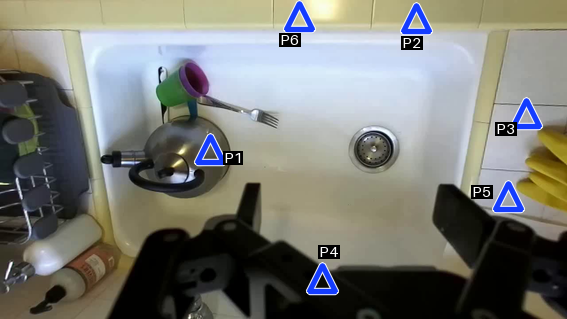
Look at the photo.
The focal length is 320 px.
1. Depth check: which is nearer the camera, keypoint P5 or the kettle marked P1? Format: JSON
{"answer": "keypoint P5"}
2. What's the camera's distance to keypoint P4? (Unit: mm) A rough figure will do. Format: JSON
{"answer_mm": 82}
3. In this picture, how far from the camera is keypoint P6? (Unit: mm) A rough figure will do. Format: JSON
{"answer_mm": 553}
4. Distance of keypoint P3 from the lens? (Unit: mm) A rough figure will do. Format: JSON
{"answer_mm": 533}
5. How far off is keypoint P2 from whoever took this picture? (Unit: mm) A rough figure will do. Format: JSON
{"answer_mm": 527}
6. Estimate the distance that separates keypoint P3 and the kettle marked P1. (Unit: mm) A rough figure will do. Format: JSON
{"answer_mm": 609}
